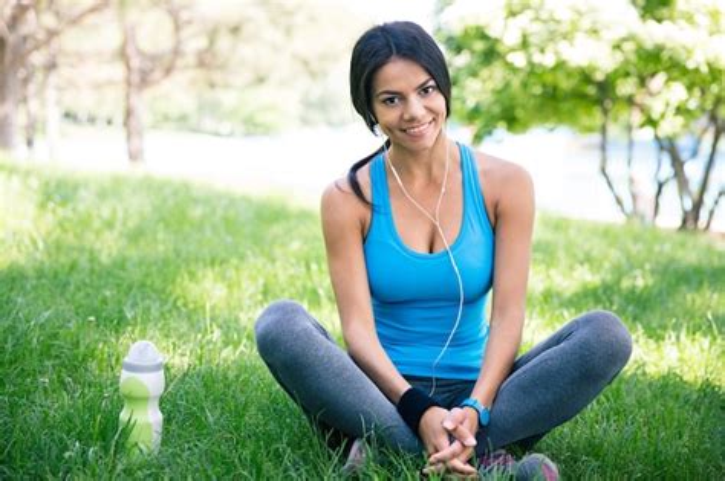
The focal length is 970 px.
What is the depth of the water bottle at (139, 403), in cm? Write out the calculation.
Edge pixels: (141, 340), (141, 452)
True size ≈ 29.2 cm
Apparent size = 452 - 340 = 112 px
Depth = focal length · true size / apparent size = 970 · 29.2 / 112 = 252.9 cm
